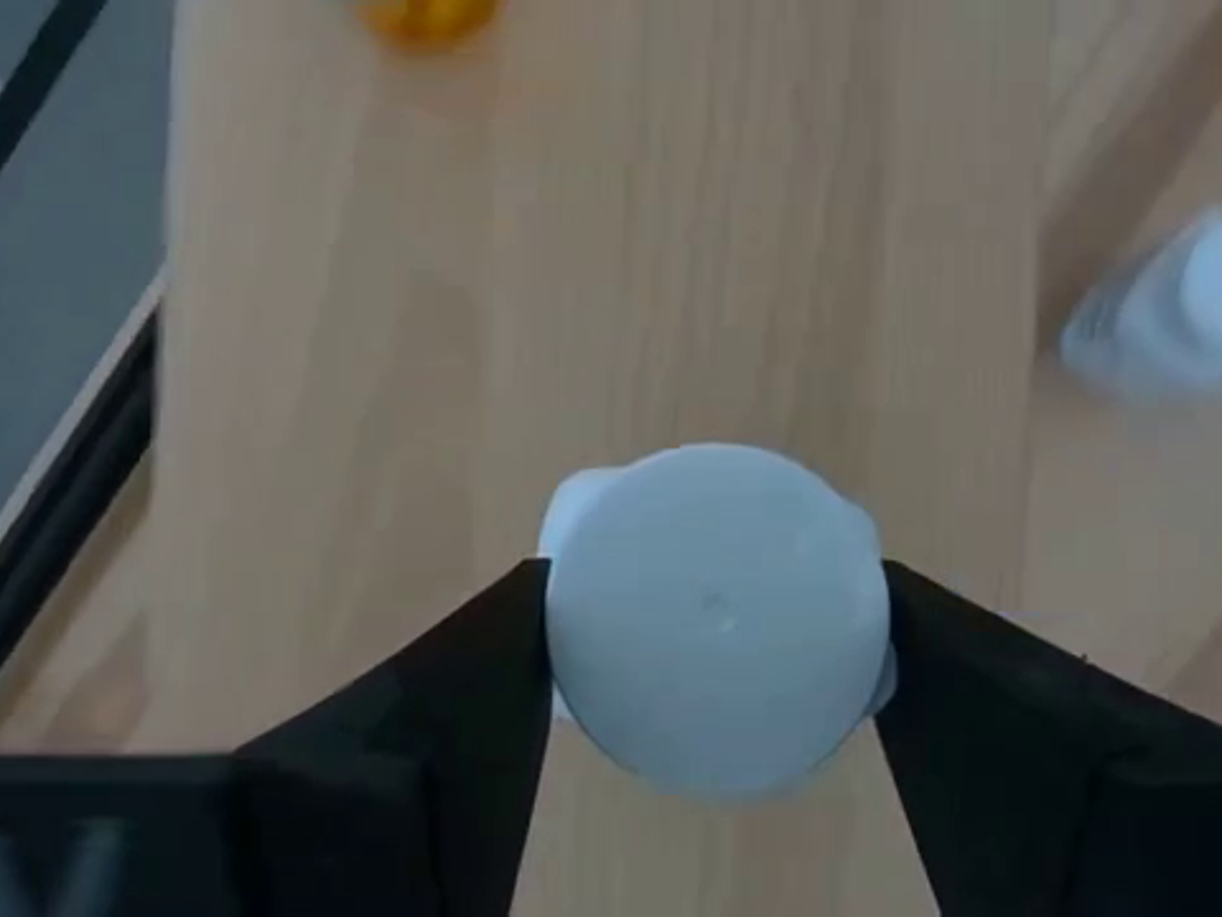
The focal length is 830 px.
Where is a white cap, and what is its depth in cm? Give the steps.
Pixel: (716, 574)
Endpoints: (705, 445), (729, 799)
Size in the image = sqrt((729 - 705)**2 + (799 - 445)**2) = 355 px
Actual size ~ 3.8 cm
Depth = focal length * actual size / size in the image = 830 * 3.8 / 355 = 8.9 cm
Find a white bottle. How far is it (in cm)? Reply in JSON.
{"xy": [1213, 306], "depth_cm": 22.2}
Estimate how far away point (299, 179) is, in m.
0.187
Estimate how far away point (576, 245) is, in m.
0.180
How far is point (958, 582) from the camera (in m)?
0.170
